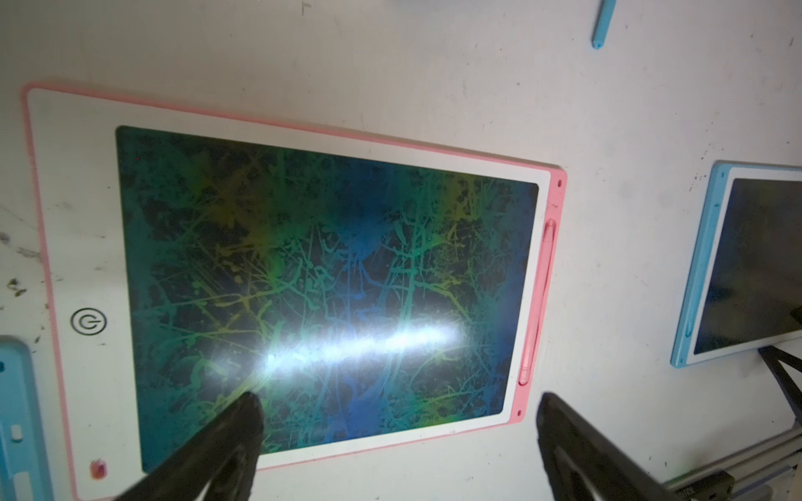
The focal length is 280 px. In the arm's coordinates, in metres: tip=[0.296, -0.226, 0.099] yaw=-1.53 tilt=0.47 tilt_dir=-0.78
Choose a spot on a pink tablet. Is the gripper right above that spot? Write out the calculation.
Pink tablet: pixel (321, 282)
Spot straight below the gripper: (352, 315)
Error right in the picture: about -0.018 m
Error up in the picture: about 0.021 m
Picture right, in the arm's axes = (cos(yaw), sin(yaw)) = (cos(-1.53), sin(-1.53)) = (0.041, -0.999)
Picture up, in the arm's axes = (-sin(yaw), cos(yaw)) = (0.999, 0.041)
Move = error right * picture right + error up * picture up = -0.018 * (0.041, -0.999) + 0.021 * (0.999, 0.041) = (0.020, 0.019) m
New position = tip + move = (0.296, -0.226) + (0.020, 0.019) = (0.316, -0.207) m
Distance to move = sqrt(0.020^2 + 0.019^2) = 0.028 m
Lined up (within 0.02 m)? 0.028 >= 0.02, so no
